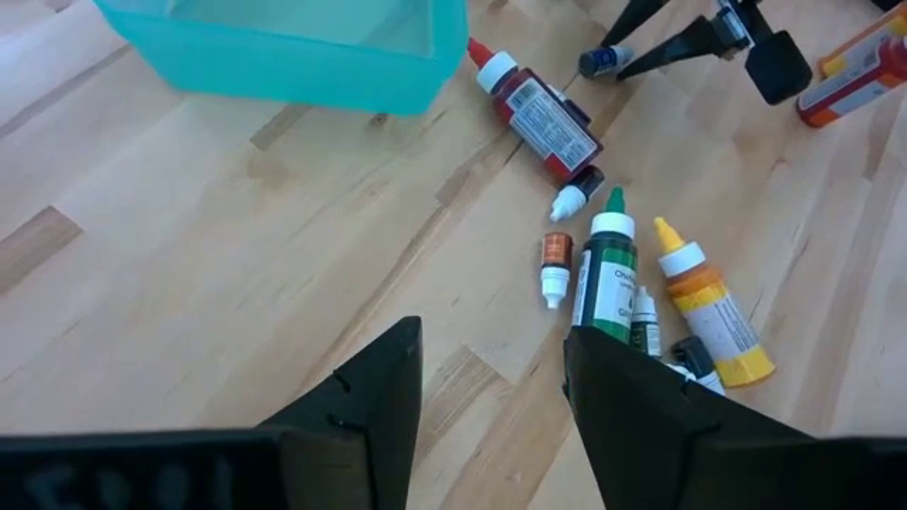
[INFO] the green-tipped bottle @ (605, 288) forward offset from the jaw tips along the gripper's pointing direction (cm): 15
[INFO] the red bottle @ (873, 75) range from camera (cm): 35
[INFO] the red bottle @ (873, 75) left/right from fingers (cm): right by 31
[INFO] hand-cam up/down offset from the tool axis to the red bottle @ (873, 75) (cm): up by 7
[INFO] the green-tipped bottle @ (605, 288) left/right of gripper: right
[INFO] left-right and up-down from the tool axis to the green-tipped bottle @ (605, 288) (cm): right by 8 and down by 5
